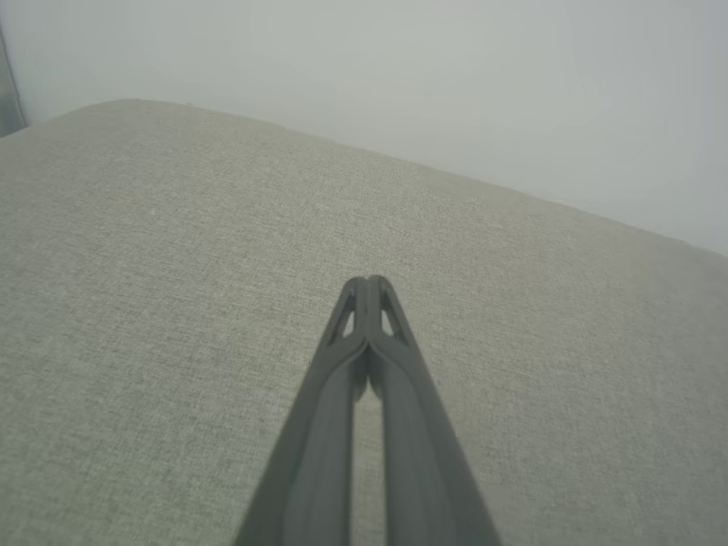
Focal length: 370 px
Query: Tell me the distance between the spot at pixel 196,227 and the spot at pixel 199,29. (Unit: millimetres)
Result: approx 485 mm
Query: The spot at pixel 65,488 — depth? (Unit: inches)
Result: Depth: 5.9 in.
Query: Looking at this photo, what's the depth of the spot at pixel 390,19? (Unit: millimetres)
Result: About 524 mm from the camera.
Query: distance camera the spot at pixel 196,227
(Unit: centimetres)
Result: 27.0 cm.
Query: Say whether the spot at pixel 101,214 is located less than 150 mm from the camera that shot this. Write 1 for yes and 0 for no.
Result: 0
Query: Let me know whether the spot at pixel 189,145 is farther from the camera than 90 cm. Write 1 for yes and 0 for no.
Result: 0
